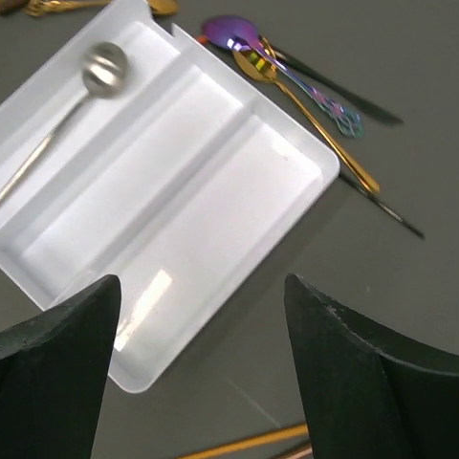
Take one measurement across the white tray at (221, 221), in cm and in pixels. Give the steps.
Physical size ~ 27.2 cm
Edge pixels: (25, 293), (239, 76)
Apparent size = sqrt((239 - 25)**2 + (293 - 76)**2) = 305 px
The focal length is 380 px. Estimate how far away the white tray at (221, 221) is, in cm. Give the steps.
Depth = focal length * physical size / apparent size = 380 * 27.2 / 305 = 33.9 cm
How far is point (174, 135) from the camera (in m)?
0.370
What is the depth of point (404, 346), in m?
0.081
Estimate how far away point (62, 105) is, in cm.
37.4
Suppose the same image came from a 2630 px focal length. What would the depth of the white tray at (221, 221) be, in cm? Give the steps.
Depth = focal length * physical size / apparent size = 2630 * 27.2 / 305 = 234.5 cm
